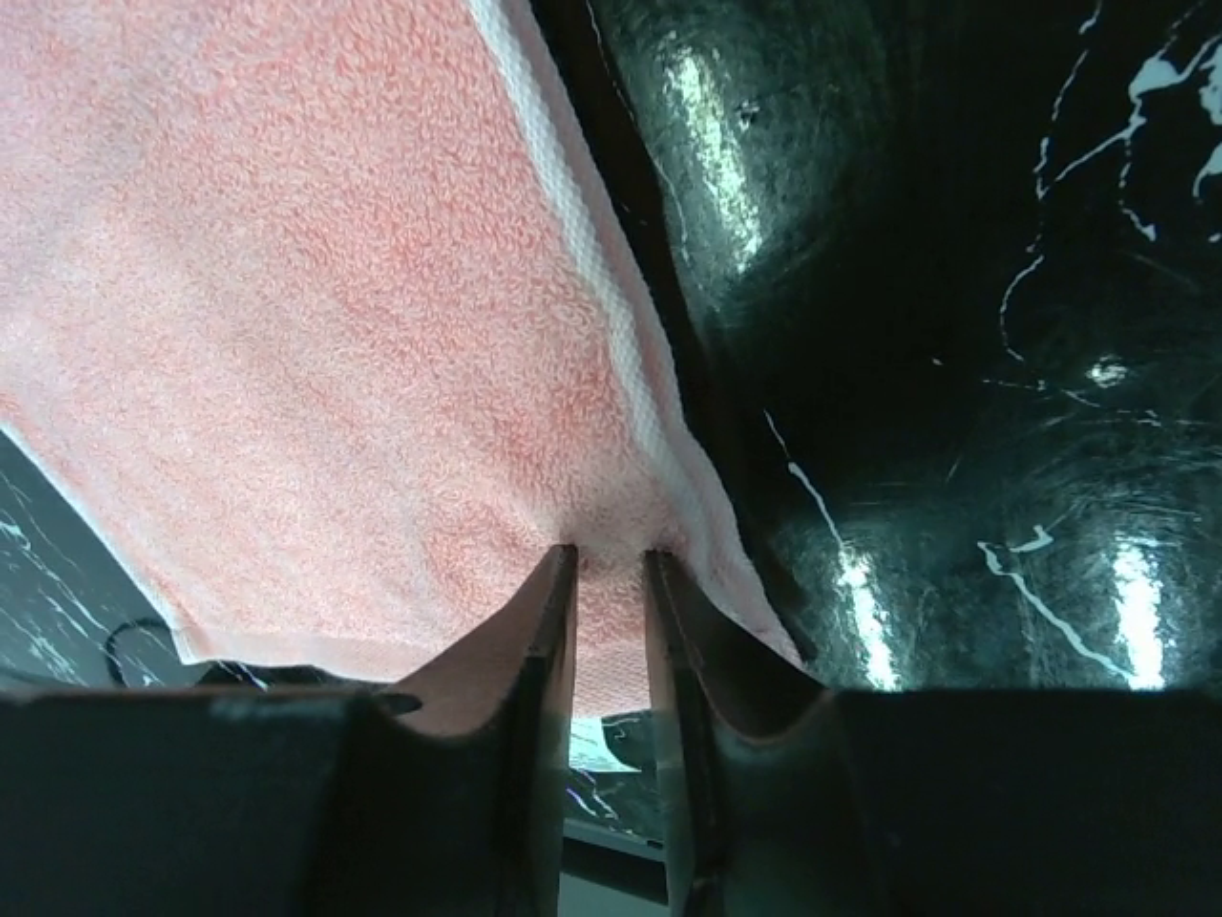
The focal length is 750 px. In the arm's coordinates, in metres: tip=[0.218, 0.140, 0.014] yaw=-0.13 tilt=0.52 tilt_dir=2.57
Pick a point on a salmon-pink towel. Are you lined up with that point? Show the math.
Salmon-pink towel: pixel (337, 358)
Where the gripper would land: (609, 564)
Gap right in the picture ≈ -0.059 m
Gap up in the picture ≈ 0.034 m
Picture right, in the arm's axes = (cos(yaw), sin(yaw)) = (cos(-0.13), sin(-0.13)) = (0.992, -0.130)
Picture up, in the arm's axes = (-sin(yaw), cos(yaw)) = (0.130, 0.992)
Move = gap right × picture right + gap up × picture up = -0.059 × (0.992, -0.130) + 0.034 × (0.130, 0.992) = (-0.054, 0.041) m
New position = tip + move = (0.218, 0.140) + (-0.054, 0.041) = (0.164, 0.181) m
Distance to move = √((-0.054)² + 0.041²) = 0.068 m
Lined up (within 0.02 m)? 0.068 ≥ 0.02, so no
